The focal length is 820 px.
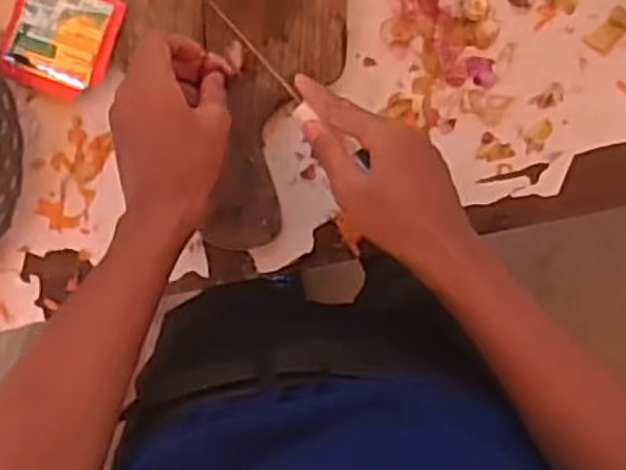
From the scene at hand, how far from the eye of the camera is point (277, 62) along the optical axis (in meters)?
0.61

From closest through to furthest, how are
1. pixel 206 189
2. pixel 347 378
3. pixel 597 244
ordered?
pixel 347 378 < pixel 206 189 < pixel 597 244

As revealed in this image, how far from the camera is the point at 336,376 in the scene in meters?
0.44

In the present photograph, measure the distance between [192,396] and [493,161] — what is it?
0.32 metres

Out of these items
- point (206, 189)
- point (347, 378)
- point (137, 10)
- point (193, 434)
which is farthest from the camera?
point (137, 10)

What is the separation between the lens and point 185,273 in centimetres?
63.3

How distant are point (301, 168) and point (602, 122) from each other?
0.790 ft

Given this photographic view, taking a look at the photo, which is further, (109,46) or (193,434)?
(109,46)

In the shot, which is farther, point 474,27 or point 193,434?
point 474,27

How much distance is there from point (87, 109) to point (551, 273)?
101.4 centimetres

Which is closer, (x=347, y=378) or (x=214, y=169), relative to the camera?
(x=347, y=378)

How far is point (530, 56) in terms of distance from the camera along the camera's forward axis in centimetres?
62.9

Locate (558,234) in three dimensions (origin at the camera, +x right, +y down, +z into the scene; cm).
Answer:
(43.0, 0.0, 140.2)

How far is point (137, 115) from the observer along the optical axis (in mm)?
530

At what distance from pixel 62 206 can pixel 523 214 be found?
356 mm

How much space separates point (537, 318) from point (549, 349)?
0.84 inches

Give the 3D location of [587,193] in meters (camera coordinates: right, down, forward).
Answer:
(0.221, -0.033, 0.644)

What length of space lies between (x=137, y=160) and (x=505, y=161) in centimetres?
28.2

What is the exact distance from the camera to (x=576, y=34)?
62.8 centimetres

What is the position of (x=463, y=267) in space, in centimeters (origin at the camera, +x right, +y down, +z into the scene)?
(8.8, 2.0, 47.2)

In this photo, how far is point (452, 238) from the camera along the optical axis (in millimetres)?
482

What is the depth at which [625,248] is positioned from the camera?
1408 mm

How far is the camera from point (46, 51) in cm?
61.4
